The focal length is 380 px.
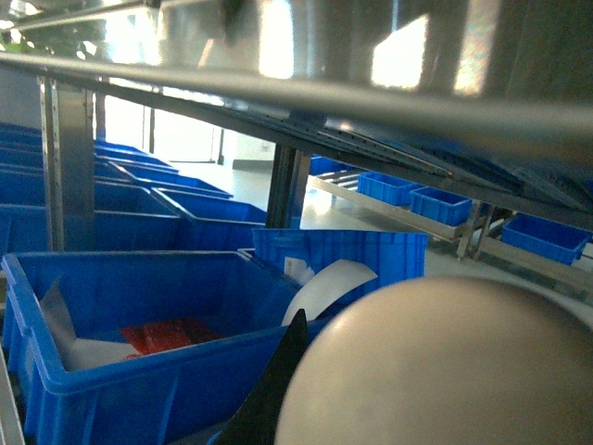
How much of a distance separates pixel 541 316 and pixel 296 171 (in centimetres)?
95.7

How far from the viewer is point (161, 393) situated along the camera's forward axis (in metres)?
0.413

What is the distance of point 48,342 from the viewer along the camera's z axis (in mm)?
394

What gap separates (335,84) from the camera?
0.233ft

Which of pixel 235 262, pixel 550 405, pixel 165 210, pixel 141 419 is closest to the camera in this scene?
pixel 550 405

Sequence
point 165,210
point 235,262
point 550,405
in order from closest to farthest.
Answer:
point 550,405, point 235,262, point 165,210

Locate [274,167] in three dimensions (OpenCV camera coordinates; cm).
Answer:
(-8.3, -17.3, 101.9)

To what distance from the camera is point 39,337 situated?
39.3 centimetres

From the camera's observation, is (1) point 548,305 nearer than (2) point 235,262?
Yes

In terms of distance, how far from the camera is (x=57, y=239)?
709 millimetres

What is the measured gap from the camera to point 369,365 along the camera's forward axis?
0.075 metres

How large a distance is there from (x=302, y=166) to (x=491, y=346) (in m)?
0.960

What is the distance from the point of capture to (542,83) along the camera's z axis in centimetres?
5.3

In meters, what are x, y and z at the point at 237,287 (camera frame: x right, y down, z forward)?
(-0.148, 0.126, 0.814)

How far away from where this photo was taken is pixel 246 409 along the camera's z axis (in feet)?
0.269

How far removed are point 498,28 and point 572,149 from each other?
0.023 meters

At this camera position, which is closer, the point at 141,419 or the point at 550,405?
the point at 550,405

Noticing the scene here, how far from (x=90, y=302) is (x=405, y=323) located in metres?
0.673

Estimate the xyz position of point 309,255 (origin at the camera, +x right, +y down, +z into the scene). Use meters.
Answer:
(0.008, 0.053, 0.787)

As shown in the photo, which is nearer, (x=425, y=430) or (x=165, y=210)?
(x=425, y=430)

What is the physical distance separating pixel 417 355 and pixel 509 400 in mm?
16

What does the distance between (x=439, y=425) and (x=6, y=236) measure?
1.006 metres

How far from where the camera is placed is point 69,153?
2.152ft
